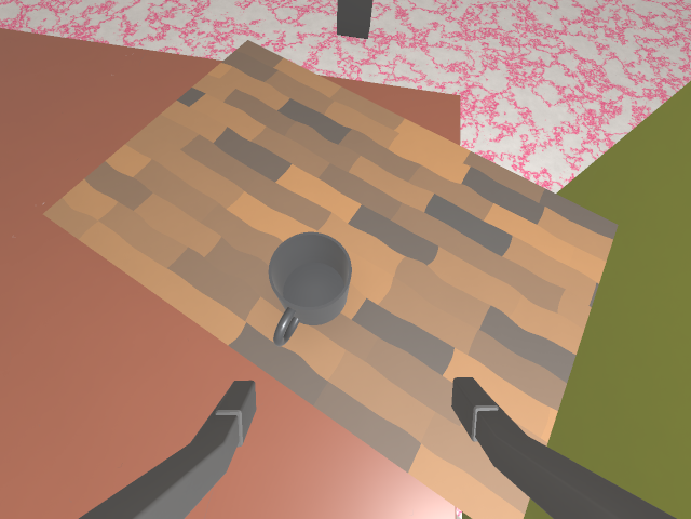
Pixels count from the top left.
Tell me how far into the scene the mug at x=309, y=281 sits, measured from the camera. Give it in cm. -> 39.1 centimetres
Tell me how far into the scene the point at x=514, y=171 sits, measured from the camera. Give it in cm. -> 146.5 centimetres
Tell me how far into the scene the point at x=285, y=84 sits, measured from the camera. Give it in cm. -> 52.0 centimetres
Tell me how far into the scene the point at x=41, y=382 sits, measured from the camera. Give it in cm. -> 34.1 centimetres
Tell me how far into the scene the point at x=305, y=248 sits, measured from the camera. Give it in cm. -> 35.6 centimetres
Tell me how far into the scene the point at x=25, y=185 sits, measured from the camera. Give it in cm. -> 42.9 centimetres
